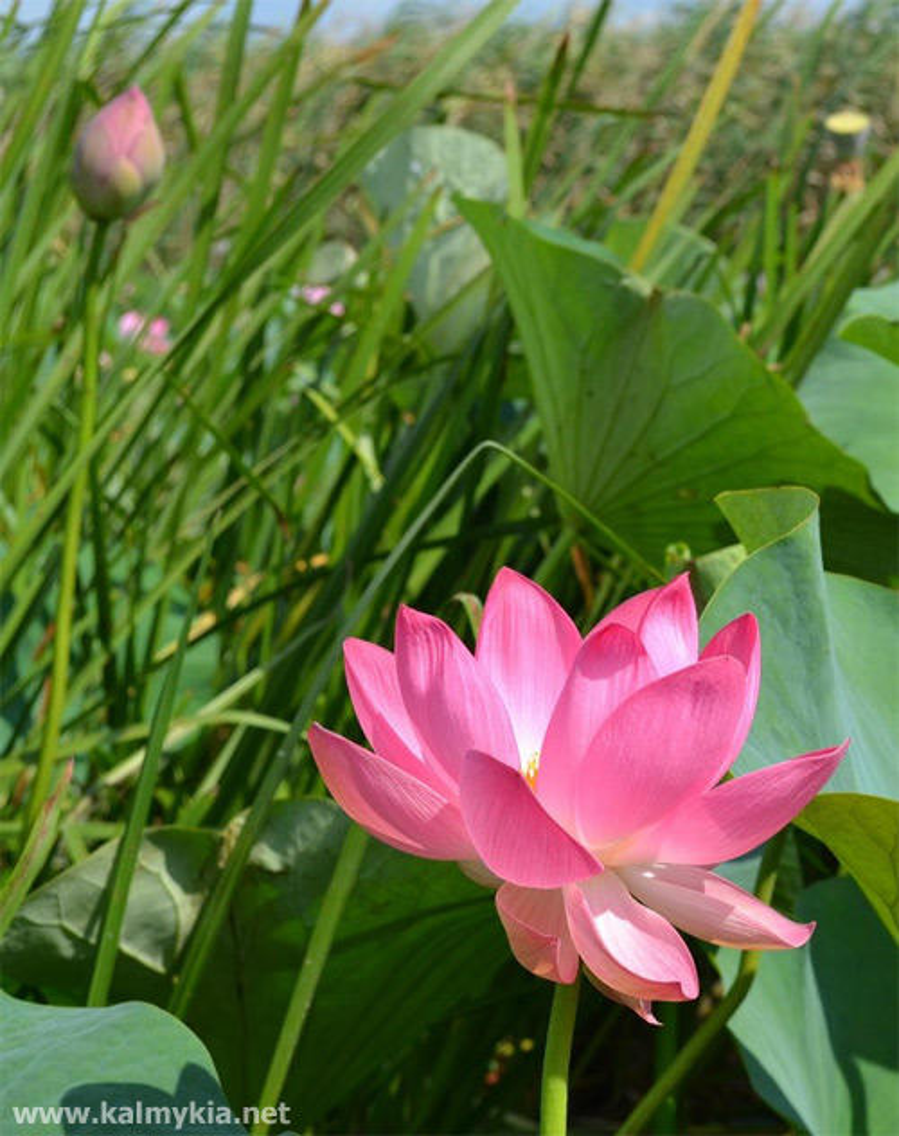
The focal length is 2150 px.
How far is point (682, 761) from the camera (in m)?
0.806
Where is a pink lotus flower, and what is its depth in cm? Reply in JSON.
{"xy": [576, 777], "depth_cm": 82.4}
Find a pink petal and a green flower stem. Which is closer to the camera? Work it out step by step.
Pink petal: pixel (732, 815), depth ≈ 81.3 cm
Green flower stem: pixel (71, 538), depth ≈ 115.9 cm
Compare the depths: 81.3 < 115.9
Closer to the camera: pink petal
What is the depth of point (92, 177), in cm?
121.2
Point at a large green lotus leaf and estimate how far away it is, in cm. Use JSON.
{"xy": [649, 392], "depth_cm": 131.6}
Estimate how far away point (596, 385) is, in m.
1.326
